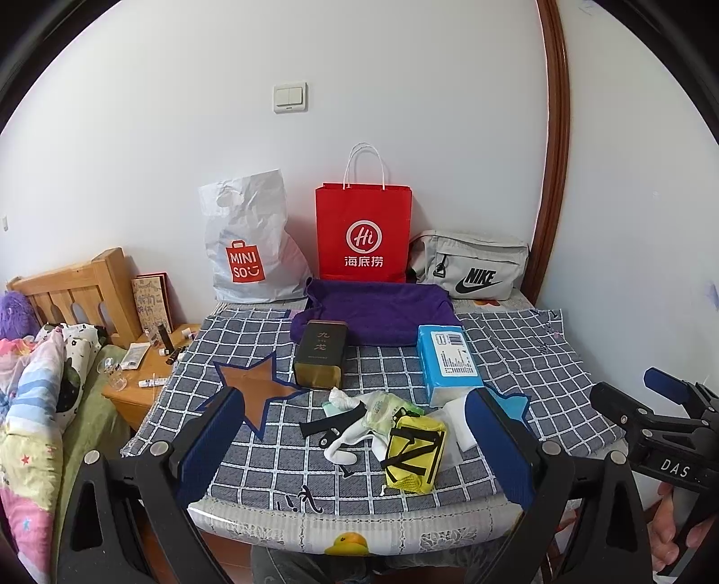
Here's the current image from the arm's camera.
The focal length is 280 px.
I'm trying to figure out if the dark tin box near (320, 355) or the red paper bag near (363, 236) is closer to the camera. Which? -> the dark tin box
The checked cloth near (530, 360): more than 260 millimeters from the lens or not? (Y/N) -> Y
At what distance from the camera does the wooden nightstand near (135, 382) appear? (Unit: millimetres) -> 623 millimeters
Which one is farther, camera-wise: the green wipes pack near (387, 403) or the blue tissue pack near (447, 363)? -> the blue tissue pack
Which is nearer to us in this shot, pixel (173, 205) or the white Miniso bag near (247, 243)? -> the white Miniso bag near (247, 243)
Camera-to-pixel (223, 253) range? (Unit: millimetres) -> 591 millimeters
